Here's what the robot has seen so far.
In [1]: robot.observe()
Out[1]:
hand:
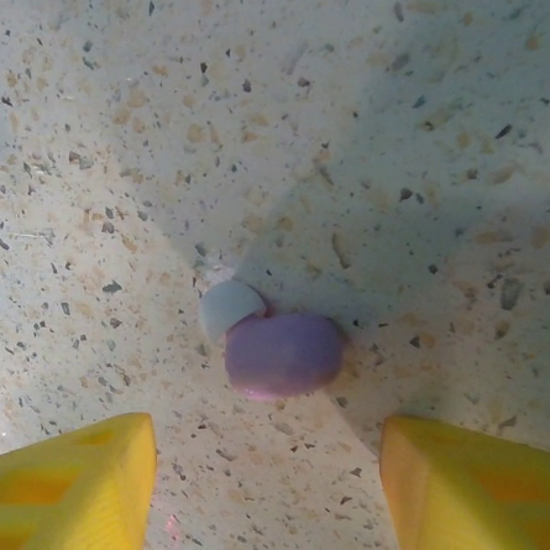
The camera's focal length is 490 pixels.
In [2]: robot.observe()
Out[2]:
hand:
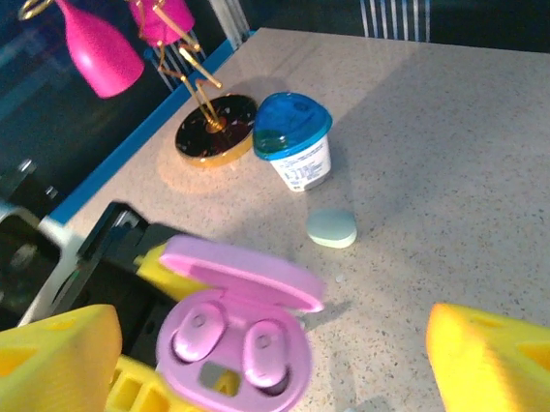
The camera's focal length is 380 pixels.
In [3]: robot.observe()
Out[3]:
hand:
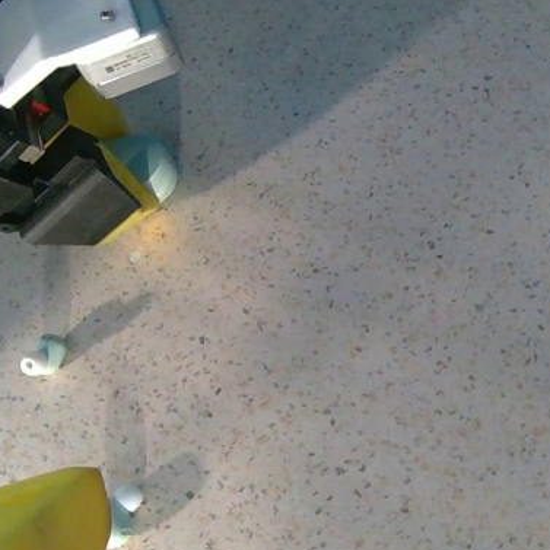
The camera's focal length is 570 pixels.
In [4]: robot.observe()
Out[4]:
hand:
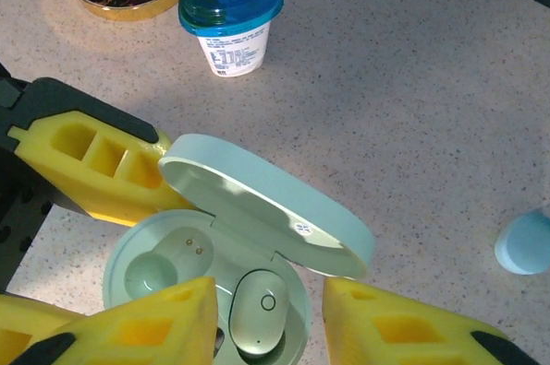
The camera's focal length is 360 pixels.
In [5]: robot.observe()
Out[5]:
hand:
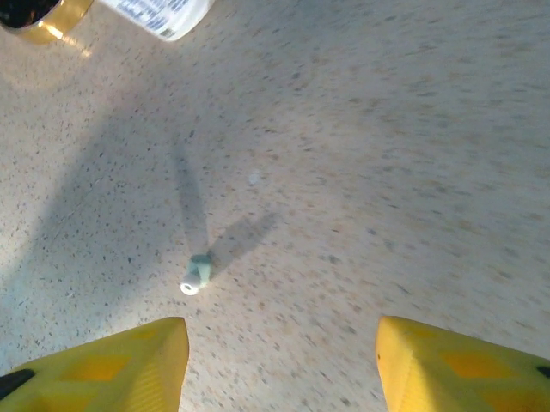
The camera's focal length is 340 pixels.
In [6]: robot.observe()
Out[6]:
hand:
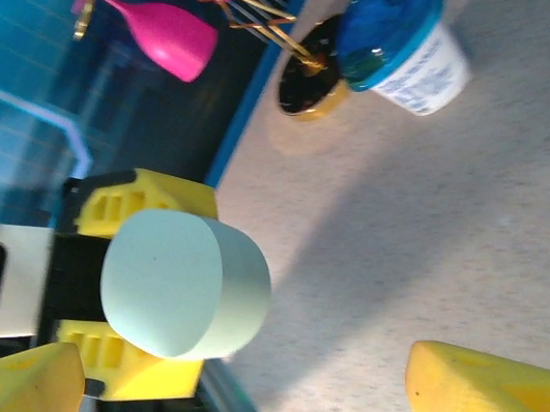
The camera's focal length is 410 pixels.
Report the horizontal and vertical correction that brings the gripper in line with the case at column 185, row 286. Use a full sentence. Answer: Relative to where the gripper currently aims, the case at column 185, row 286 lies 15 millimeters to the left and 8 millimeters up.
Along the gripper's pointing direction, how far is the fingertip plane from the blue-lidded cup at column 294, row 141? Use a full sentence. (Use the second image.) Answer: In the gripper's forward direction, the gap from the tips to the blue-lidded cup at column 294, row 141 measures 340 millimeters.
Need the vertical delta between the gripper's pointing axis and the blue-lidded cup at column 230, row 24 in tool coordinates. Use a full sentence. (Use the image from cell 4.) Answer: In end-effector coordinates, the vertical delta from the gripper's pointing axis to the blue-lidded cup at column 230, row 24 is 39 millimeters up.
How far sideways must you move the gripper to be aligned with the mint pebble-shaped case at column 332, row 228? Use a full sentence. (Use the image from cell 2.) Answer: Relative to the jaws, the side-to-side position of the mint pebble-shaped case at column 332, row 228 is 72 millimeters to the right.
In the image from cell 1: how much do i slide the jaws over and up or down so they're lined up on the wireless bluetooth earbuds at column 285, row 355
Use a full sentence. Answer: The end effector points straight at the wireless bluetooth earbuds at column 285, row 355 after shifting 2 millimeters to the right and 23 millimeters up.
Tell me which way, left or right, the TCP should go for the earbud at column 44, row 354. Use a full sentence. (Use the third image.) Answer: Relative to the end effector, the earbud at column 44, row 354 falls on the left.
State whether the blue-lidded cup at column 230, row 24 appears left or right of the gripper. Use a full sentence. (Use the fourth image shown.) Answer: Aligning the TCP with the blue-lidded cup at column 230, row 24 requires a shift to the left.
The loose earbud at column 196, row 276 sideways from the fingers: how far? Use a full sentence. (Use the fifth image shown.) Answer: With respect to the gripper tips, the lateral displacement of the loose earbud at column 196, row 276 is 51 millimeters to the left.
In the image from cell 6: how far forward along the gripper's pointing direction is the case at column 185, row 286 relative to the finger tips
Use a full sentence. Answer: Moving straight along its axis, the tool tip reaches the level of the case at column 185, row 286 after 19 millimeters.
